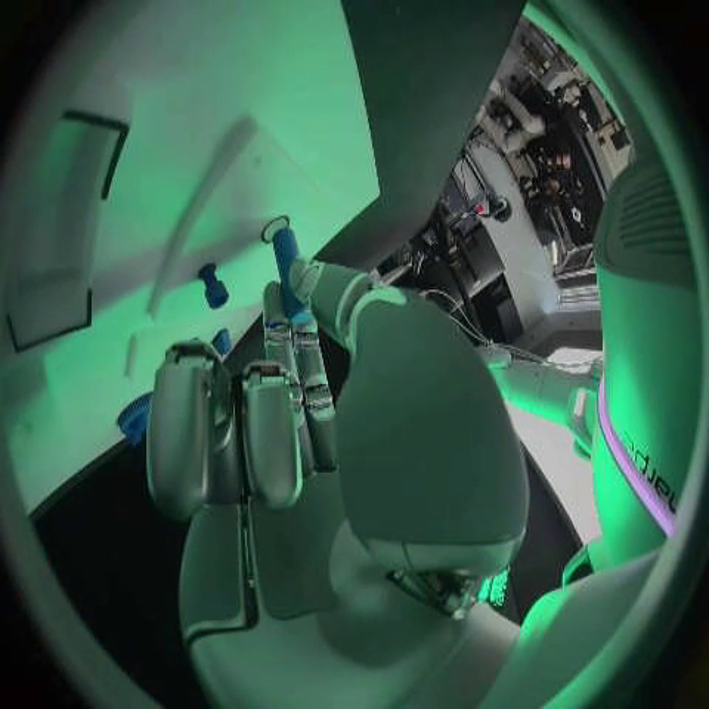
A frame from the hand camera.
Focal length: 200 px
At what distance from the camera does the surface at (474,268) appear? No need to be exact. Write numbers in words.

one hundred eighteen centimetres

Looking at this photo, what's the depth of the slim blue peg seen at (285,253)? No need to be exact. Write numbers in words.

twelve centimetres

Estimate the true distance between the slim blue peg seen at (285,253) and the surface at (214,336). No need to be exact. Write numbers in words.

thirteen centimetres

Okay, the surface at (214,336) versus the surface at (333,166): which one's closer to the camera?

the surface at (333,166)

